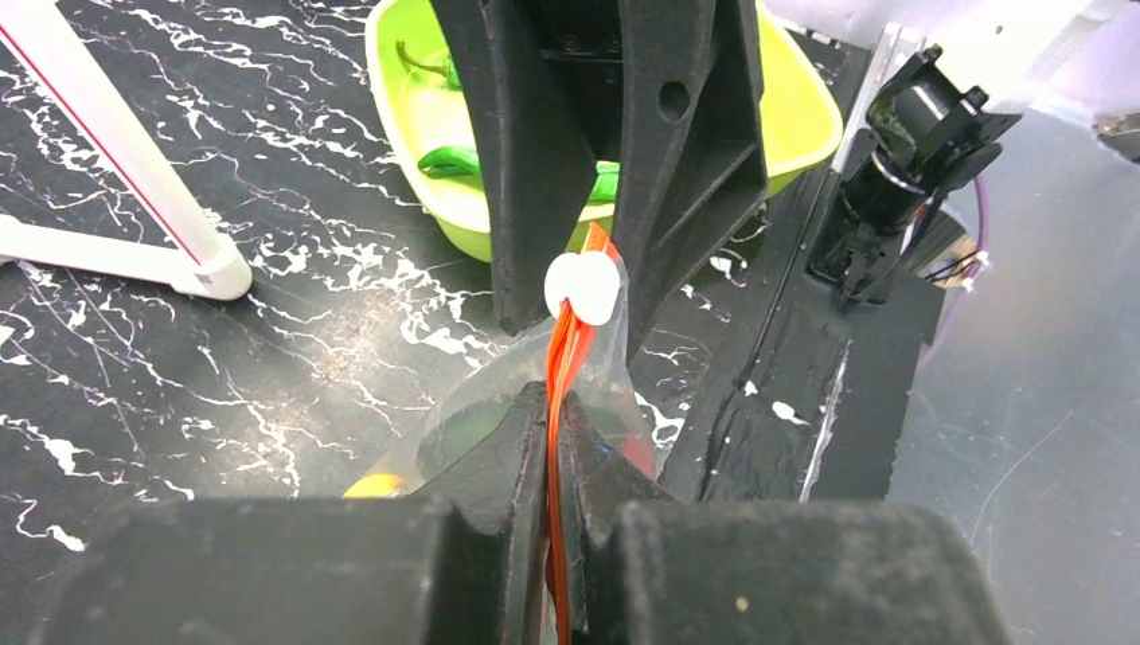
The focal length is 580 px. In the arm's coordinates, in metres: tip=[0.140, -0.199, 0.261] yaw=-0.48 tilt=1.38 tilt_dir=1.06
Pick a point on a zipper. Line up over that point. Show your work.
Zipper: pixel (565, 355)
Going straight down, the gripper lands at: (550, 397)
Error right in the picture ≈ 0.001 m
Error up in the picture ≈ -0.002 m
Picture right, in the arm's axes = (cos(yaw), sin(yaw)) = (cos(-0.48), sin(-0.48)) = (0.887, -0.462)
Picture up, in the arm's axes = (-sin(yaw), cos(yaw)) = (0.462, 0.887)
Move = error right × picture right + error up × picture up = 0.001 × (0.887, -0.462) + (-0.002) × (0.462, 0.887) = (0.000, -0.002) m
New position = tip + move = (0.140, -0.199) + (0.000, -0.002) = (0.140, -0.201) m
Length of the move = √(0.000² + (-0.002)²) = 0.002 m
Already lined up (within 0.02 m)? 0.002 < 0.02, so yes
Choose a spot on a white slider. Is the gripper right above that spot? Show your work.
White slider: pixel (581, 285)
Going straight down, the gripper lands at: (550, 397)
Error right in the picture ≈ 0.004 m
Error up in the picture ≈ 0.012 m
Picture right, in the arm's axes = (cos(yaw), sin(yaw)) = (cos(-0.48), sin(-0.48)) = (0.887, -0.462)
Picture up, in the arm's axes = (-sin(yaw), cos(yaw)) = (0.462, 0.887)
Move = error right × picture right + error up × picture up = 0.004 × (0.887, -0.462) + 0.012 × (0.462, 0.887) = (0.009, 0.009) m
New position = tip + move = (0.140, -0.199) + (0.009, 0.009) = (0.149, -0.190) m
Length of the move = √(0.009² + 0.009²) = 0.013 m
Lined up (within 0.02 m)? 0.013 < 0.02, so yes
